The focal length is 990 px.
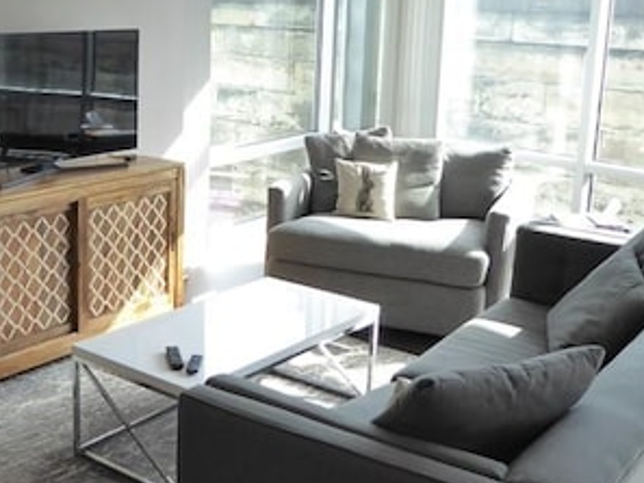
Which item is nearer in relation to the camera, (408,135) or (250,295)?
(250,295)

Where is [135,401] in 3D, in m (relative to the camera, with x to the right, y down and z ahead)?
(-0.71, 0.61, 3.71)

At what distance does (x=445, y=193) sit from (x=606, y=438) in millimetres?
3155

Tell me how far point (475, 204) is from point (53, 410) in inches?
94.3

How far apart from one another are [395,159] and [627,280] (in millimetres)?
2084

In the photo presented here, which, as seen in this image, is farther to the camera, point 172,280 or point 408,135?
point 408,135

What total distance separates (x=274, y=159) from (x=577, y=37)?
6.26ft

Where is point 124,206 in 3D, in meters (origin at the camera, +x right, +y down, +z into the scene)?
(-0.85, -0.15, 4.19)

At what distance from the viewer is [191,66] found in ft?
16.7

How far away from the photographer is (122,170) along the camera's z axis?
423 cm

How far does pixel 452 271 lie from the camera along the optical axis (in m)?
4.46

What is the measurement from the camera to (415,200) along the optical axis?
197 inches

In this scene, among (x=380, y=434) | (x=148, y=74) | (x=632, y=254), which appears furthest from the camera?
(x=148, y=74)

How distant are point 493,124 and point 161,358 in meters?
3.83

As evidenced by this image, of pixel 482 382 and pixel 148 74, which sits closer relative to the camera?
pixel 482 382

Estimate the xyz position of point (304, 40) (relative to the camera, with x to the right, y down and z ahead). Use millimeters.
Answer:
(-112, -1253, 6133)

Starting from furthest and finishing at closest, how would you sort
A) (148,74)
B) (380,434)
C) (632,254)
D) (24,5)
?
(148,74), (24,5), (632,254), (380,434)

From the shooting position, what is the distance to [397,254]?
4.53m

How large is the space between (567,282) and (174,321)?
4.93ft

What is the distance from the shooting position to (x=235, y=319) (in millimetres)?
3585

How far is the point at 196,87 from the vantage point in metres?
5.14

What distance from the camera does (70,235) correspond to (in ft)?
13.0

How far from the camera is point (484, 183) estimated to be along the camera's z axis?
5035 millimetres
